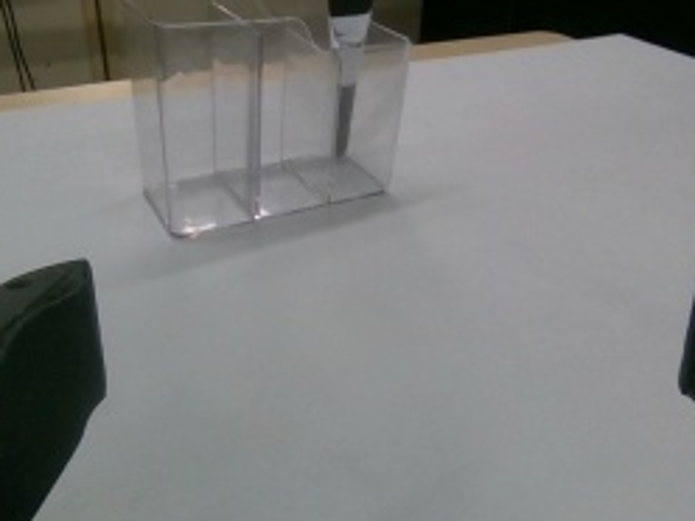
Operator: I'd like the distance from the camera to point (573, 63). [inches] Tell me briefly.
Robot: It's roughly 23.3 in from the lens.
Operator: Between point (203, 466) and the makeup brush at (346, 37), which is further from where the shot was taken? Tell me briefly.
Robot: The makeup brush at (346, 37), I'd say.
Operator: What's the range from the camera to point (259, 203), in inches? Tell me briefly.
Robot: The camera is 11.8 in from point (259, 203).
